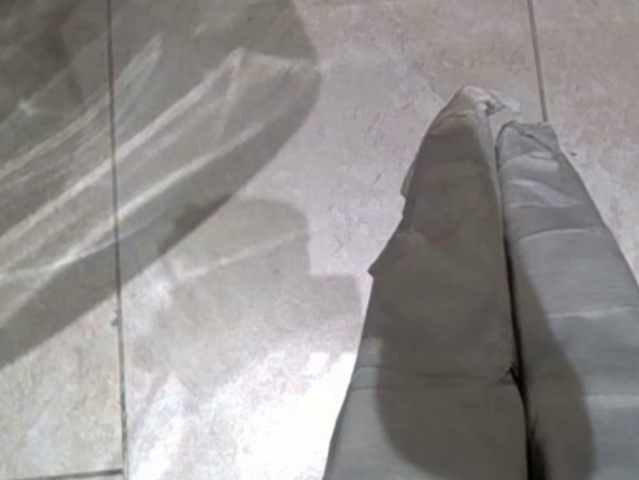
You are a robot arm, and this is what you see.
lens-to-spot at (3, 370) distance	64.7 cm
measured distance the spot at (270, 170) to the spot at (131, 413)	20.2 cm
measured depth of the spot at (402, 143)	64.5 cm
camera depth of the spot at (270, 170)	64.9 cm
the spot at (585, 11)–the spot at (3, 370) distance	51.6 cm
